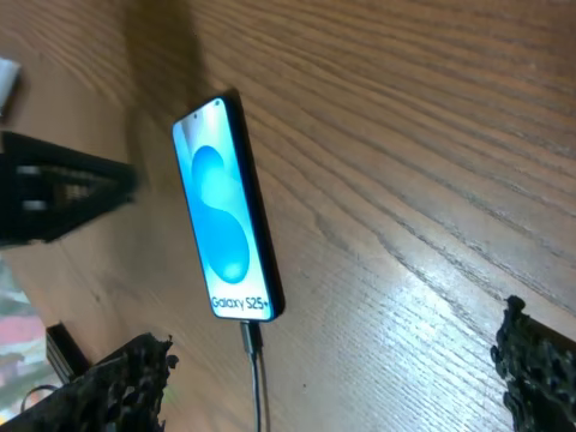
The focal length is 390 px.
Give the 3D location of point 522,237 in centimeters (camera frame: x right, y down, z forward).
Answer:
(9.9, 0.9, 15.7)

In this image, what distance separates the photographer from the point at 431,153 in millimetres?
178

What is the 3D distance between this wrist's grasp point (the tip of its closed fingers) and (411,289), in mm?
118

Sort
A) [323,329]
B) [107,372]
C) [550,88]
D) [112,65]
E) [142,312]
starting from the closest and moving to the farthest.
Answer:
1. [107,372]
2. [550,88]
3. [323,329]
4. [112,65]
5. [142,312]

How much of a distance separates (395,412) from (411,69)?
0.185 m

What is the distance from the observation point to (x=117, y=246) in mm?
434

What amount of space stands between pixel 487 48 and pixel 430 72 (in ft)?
0.084

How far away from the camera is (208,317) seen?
0.334 metres

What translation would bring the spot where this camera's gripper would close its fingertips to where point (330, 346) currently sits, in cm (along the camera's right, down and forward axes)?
(2.0, 4.7, 14.8)

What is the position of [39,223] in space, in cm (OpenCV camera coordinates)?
(-15.1, 0.5, 24.6)

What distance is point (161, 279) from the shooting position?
0.377 meters

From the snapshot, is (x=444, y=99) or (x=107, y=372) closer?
(x=107, y=372)

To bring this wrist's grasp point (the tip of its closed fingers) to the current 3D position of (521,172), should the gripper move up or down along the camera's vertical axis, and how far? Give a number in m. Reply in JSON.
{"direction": "up", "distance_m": 0.052}

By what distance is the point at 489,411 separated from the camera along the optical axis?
17.9 cm

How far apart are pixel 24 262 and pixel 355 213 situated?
0.687 metres

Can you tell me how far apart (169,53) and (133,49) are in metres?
0.057

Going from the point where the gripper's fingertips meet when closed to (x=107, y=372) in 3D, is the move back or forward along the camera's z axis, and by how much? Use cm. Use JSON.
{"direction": "back", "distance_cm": 1.9}

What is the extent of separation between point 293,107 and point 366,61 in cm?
5.4

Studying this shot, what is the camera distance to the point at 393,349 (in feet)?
0.694

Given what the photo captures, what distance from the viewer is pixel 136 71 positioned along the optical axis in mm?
346

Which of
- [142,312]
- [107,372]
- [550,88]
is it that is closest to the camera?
[107,372]

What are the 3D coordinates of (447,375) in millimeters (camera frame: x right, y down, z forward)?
(81, 81, 192)

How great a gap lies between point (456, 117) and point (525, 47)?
0.120 feet

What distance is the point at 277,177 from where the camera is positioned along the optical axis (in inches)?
9.82

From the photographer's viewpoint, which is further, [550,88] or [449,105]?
[449,105]

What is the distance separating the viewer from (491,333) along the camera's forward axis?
8.5 centimetres
